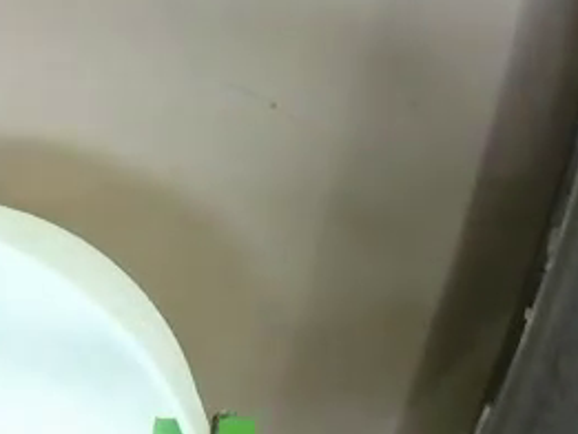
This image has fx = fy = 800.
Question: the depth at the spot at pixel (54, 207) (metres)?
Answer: 0.177

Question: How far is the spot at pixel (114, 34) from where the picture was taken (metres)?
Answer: 0.164

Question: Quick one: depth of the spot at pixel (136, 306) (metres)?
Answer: 0.141

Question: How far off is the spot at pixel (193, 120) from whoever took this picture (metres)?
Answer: 0.170

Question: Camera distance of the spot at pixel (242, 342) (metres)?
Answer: 0.188

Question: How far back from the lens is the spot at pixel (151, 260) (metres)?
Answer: 0.181

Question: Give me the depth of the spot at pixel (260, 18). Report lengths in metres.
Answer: 0.162

